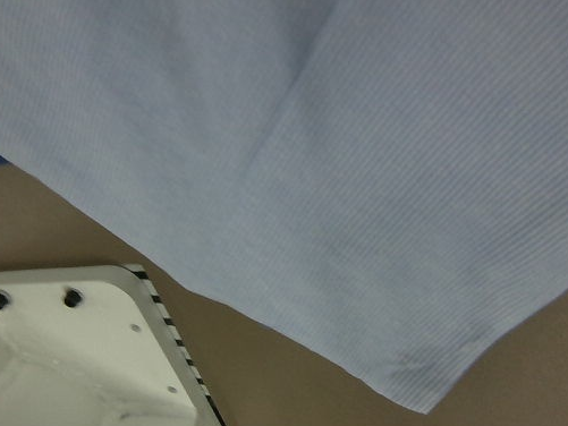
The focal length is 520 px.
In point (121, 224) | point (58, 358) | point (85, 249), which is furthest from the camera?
point (58, 358)

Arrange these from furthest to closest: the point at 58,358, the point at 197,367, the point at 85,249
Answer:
the point at 58,358
the point at 197,367
the point at 85,249

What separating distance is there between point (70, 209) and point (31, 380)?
17.8cm

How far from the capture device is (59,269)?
1.073 feet

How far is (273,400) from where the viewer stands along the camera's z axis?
357mm

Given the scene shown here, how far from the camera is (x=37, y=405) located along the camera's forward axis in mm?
381

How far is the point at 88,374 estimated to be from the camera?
1.282ft

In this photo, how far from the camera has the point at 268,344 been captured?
32.5 centimetres

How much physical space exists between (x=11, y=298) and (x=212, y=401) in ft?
0.517

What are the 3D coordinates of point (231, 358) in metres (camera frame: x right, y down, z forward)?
(-0.034, 0.096, 0.342)

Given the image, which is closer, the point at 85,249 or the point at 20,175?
the point at 20,175

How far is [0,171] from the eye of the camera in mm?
286

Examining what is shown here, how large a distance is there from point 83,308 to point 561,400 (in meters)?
0.292

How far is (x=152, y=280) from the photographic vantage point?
1.022 feet

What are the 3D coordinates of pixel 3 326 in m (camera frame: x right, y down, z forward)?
(-0.206, 0.084, 0.380)

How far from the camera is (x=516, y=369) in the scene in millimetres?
280

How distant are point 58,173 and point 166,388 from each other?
18.1 centimetres

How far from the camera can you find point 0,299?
357 mm

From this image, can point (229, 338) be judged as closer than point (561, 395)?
No

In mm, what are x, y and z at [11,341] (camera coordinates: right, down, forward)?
(-205, 97, 389)

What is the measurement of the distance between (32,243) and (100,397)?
6.04 inches

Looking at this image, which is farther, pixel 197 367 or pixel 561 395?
pixel 197 367

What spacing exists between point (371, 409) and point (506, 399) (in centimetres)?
8.3
